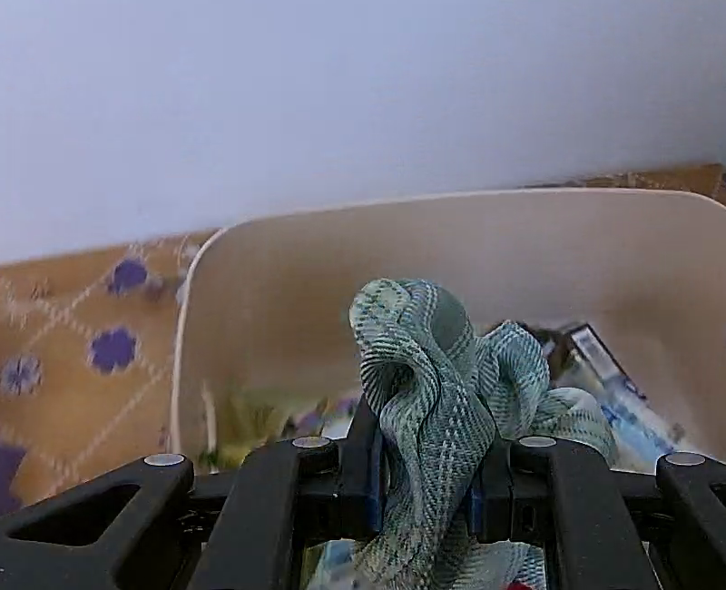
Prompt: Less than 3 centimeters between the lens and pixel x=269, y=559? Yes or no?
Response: no

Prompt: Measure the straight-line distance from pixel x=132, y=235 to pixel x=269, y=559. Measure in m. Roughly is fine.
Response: roughly 0.41 meters

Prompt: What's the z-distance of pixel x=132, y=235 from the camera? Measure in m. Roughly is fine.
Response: roughly 0.45 meters

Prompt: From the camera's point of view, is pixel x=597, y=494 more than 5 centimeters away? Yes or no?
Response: yes

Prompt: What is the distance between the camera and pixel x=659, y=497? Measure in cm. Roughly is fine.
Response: roughly 8 centimeters

